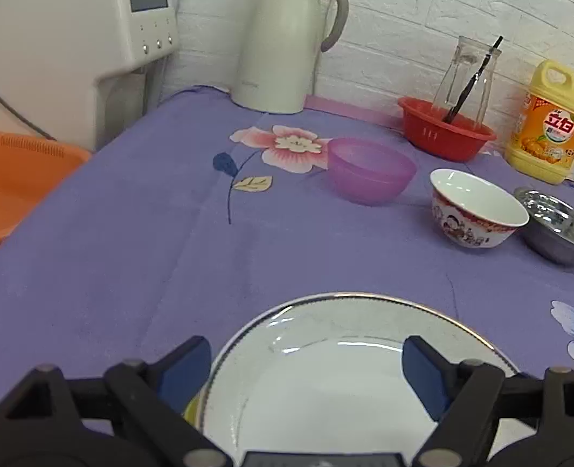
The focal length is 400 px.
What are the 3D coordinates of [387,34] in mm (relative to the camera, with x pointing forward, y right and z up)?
(675, 182, 377)

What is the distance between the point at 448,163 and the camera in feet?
1.985

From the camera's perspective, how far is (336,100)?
2.470 ft

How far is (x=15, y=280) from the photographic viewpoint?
229 millimetres

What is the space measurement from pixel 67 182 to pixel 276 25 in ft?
1.320

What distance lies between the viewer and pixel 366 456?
58 mm

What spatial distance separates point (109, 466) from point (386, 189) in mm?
371

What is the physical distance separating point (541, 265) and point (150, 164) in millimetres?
437

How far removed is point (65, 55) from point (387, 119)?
22.69 inches

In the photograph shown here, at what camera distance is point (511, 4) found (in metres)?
0.605

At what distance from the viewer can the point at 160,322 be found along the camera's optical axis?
232mm

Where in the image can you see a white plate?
(329, 383)

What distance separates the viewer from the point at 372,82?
2.385 feet

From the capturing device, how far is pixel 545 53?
25.39 inches

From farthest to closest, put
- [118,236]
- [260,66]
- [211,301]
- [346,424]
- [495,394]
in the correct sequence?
1. [260,66]
2. [118,236]
3. [211,301]
4. [346,424]
5. [495,394]

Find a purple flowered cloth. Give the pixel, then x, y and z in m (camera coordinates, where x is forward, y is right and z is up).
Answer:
[140,254], at (0.280, -0.107, -0.015)

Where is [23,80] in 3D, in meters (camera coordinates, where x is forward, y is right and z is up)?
(0.519, -0.436, 0.250)

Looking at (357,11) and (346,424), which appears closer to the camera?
(346,424)

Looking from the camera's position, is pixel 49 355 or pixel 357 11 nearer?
pixel 49 355
